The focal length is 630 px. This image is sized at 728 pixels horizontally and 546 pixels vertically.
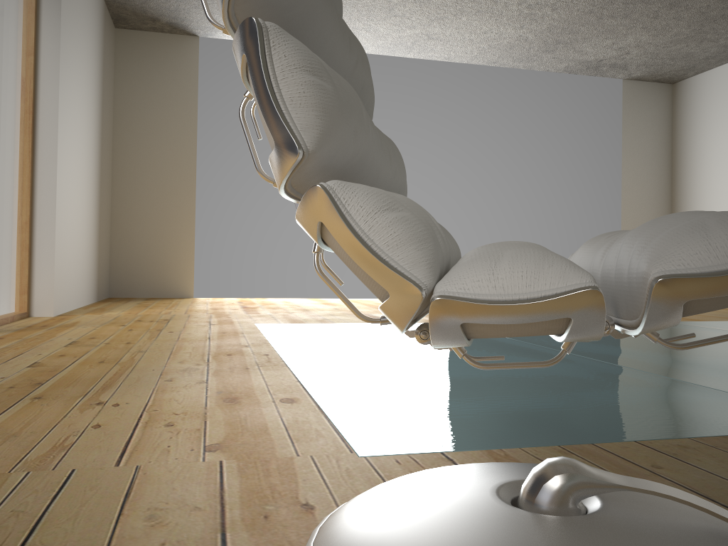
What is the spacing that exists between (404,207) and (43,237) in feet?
11.9

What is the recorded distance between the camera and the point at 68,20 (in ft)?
12.7

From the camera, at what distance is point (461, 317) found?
0.46 m

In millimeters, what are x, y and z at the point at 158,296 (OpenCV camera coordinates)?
(-1891, 386, 5789)

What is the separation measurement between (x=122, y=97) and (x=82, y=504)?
5.52 meters

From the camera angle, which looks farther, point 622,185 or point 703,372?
point 622,185

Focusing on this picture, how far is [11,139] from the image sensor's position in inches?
129

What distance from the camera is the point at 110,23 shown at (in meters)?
5.46

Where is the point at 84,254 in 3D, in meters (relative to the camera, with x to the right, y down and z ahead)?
(-2.00, 0.01, 4.52)

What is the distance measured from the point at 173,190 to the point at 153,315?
2.24m

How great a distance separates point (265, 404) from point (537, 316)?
1100 mm

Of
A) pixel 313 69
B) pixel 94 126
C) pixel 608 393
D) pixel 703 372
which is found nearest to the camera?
pixel 313 69

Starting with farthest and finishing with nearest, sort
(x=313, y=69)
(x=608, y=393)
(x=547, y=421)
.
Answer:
1. (x=608, y=393)
2. (x=547, y=421)
3. (x=313, y=69)

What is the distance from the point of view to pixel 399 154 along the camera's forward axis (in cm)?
88

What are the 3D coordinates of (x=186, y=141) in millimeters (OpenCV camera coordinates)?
(-1652, -1052, 5870)

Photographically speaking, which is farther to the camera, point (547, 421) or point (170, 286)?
point (170, 286)

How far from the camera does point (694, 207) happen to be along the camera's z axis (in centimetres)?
681

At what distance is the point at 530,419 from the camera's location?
1354mm

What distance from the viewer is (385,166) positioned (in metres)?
0.76

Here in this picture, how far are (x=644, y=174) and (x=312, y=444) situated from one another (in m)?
6.86

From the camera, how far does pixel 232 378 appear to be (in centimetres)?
178

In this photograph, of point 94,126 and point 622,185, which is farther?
point 622,185

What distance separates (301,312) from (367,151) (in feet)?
12.3
